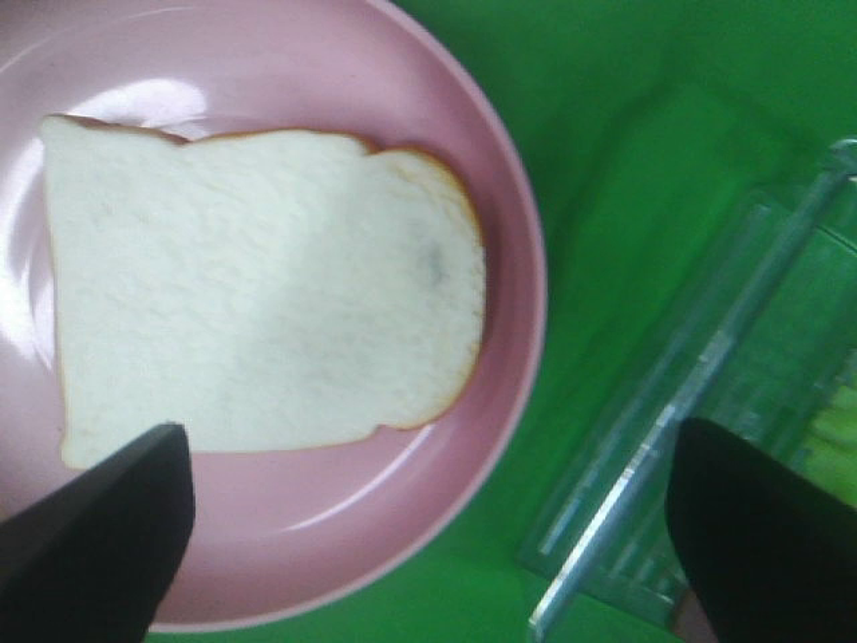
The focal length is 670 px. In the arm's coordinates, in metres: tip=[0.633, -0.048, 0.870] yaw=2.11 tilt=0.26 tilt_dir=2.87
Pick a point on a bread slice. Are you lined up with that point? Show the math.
Bread slice: pixel (269, 291)
Spot straight below the gripper: (367, 343)
Offset right in the picture ~ -0.029 m
Offset up in the picture ~ 0.017 m
Picture right, in the arm's axes = (cos(yaw), sin(yaw)) = (cos(2.11), sin(2.11)) = (-0.513, 0.858)
Picture up, in the arm's axes = (-sin(yaw), cos(yaw)) = (-0.858, -0.513)
Move = offset right * picture right + offset up * picture up = -0.029 * (-0.513, 0.858) + 0.017 * (-0.858, -0.513) = (0.000, -0.034) m
Target = tip + move = (0.633, -0.048) + (0.000, -0.034) = (0.633, -0.082) m
Length of the move = sqrt(0.000**2 + (-0.034)**2) = 0.034 m
Lined up (within 0.02 m)? 0.034 >= 0.02, so no
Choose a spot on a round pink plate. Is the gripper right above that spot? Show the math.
Round pink plate: pixel (296, 528)
Spot straight below the gripper: (367, 343)
Offset right in the picture ~ -0.023 m
Offset up in the picture ~ -0.070 m
Picture right, in the arm's axes = (cos(yaw), sin(yaw)) = (cos(2.11), sin(2.11)) = (-0.513, 0.858)
Picture up, in the arm's axes = (-sin(yaw), cos(yaw)) = (-0.858, -0.513)
Move = offset right * picture right + offset up * picture up = -0.023 * (-0.513, 0.858) + (-0.070) * (-0.858, -0.513) = (0.072, 0.016) m
Target = tip + move = (0.633, -0.048) + (0.072, 0.016) = (0.705, -0.032) m
Length of the move = sqrt(0.072**2 + 0.016**2) = 0.074 m
Lined up (within 0.02 m)? 0.074 >= 0.02, so no
